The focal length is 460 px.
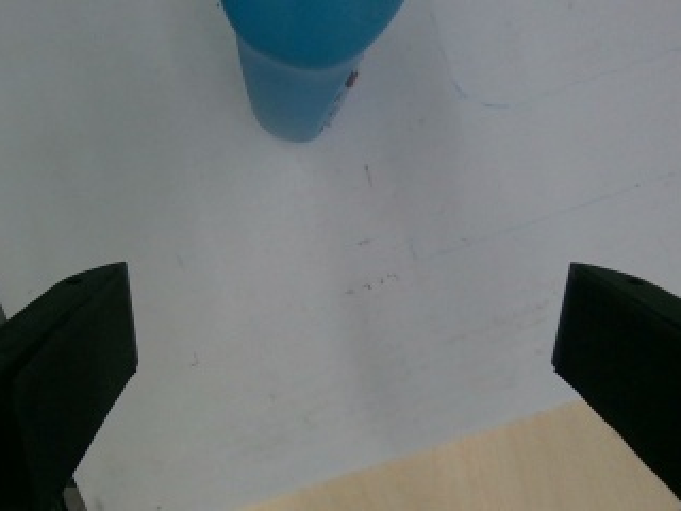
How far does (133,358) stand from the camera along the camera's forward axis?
3.60 inches

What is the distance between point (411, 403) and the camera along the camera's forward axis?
0.996ft

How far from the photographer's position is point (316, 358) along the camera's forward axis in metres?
0.292

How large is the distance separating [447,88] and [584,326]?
0.716 feet

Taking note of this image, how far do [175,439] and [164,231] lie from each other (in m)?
0.134

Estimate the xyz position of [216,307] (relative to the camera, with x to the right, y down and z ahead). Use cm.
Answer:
(-7.7, 3.2, 28.1)

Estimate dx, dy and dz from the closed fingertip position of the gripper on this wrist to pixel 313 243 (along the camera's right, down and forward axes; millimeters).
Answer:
(-16, -14, 170)

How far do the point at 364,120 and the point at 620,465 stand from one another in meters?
0.286

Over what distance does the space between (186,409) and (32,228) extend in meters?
0.145

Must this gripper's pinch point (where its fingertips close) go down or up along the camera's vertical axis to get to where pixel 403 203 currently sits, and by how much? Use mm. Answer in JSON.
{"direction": "up", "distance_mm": 38}

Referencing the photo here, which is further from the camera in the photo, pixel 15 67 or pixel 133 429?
pixel 133 429

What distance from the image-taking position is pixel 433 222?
0.290 metres

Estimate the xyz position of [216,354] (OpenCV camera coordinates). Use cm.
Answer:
(-7.8, 6.2, 28.4)

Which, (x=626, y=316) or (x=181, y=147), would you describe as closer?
(x=626, y=316)

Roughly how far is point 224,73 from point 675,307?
0.813 feet

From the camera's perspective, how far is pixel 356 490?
30.7 cm

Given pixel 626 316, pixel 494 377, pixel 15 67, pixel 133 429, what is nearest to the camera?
pixel 626 316

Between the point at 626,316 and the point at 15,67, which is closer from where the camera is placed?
the point at 626,316

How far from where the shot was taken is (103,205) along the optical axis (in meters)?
0.265

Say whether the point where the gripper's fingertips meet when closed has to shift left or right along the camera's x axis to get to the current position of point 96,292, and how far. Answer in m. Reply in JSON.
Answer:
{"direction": "left", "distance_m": 0.042}

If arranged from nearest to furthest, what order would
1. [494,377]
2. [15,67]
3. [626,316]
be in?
[626,316] < [15,67] < [494,377]

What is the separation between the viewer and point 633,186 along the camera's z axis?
302 mm

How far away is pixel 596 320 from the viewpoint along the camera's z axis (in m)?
0.091

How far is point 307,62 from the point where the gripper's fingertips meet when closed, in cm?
5.7

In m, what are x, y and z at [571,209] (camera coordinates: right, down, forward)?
(0.142, -0.028, 0.299)

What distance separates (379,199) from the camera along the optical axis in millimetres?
284

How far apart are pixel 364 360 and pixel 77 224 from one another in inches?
7.68
